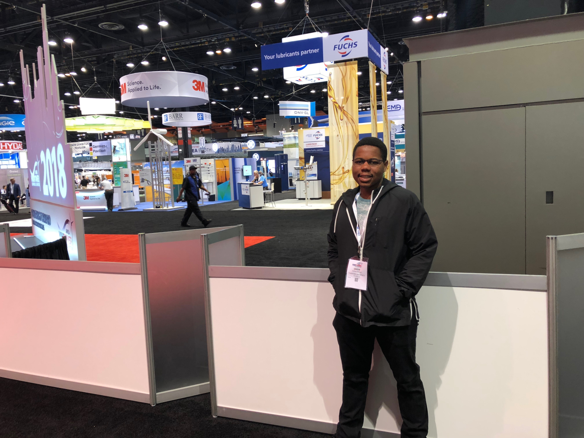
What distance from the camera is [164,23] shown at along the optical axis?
1155 cm

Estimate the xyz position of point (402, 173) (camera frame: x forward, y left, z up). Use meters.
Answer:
(23.78, -6.10, 2.51)

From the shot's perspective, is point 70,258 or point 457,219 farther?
point 70,258

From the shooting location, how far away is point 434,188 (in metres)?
3.42

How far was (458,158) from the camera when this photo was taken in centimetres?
334

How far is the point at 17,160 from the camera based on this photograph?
73.4 ft

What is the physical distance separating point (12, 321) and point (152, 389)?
113cm

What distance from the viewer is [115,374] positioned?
258 centimetres

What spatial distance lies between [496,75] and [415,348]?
228 cm

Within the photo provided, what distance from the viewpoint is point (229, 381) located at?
234 cm

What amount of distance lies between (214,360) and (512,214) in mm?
2415

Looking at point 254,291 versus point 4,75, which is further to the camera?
point 4,75

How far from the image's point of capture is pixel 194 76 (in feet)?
33.6

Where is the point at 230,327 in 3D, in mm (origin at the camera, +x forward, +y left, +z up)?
(2299, 327, -577)

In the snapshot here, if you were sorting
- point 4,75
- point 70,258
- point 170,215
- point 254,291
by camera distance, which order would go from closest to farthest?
point 254,291, point 70,258, point 170,215, point 4,75

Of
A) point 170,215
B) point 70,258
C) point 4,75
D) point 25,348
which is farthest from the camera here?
point 4,75

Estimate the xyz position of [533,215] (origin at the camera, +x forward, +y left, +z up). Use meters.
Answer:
(3.20, -1.79, 0.03)

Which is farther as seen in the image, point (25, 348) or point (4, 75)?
point (4, 75)

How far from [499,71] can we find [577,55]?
0.49 metres

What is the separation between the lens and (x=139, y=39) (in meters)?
14.3

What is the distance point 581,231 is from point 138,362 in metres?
3.23

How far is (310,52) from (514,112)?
7.10 meters

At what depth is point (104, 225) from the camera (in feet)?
38.5
